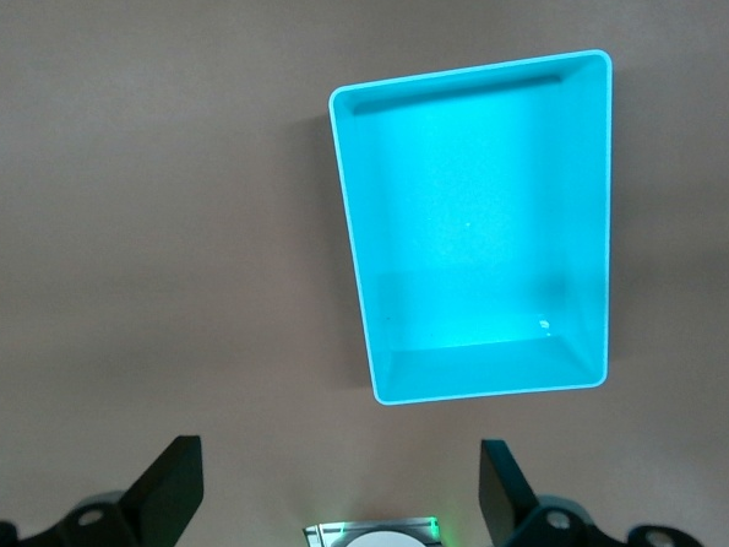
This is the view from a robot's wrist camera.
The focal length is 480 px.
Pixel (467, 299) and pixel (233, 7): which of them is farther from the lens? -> pixel (467, 299)
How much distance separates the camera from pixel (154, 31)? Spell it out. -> fifty centimetres
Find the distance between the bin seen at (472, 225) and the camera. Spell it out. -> fifty-four centimetres
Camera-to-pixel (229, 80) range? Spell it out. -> fifty-one centimetres
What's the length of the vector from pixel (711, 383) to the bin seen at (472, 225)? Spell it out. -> thirty-six centimetres
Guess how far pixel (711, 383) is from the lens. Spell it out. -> fifty-seven centimetres
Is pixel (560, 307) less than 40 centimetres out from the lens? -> no
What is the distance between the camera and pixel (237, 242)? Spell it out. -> fifty-six centimetres
